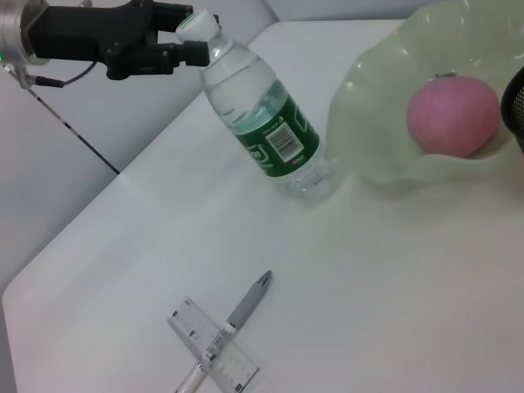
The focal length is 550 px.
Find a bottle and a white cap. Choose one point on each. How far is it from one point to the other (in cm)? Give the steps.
Bottle: at (246, 93), depth ≈ 42.2 cm
White cap: at (200, 25), depth ≈ 41.3 cm
Difference in the image plane ≈ 6.0 cm
Depth difference = 42.2 - 41.3 = 0.9 cm
Distance = √(difference in the image plane² + depth difference²) = √(6.0² + 0.9²) = 6.1 cm
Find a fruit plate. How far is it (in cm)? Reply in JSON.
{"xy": [468, 34], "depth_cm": 48.4}
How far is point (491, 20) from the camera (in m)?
0.470
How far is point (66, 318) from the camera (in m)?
0.634
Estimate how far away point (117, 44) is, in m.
0.419
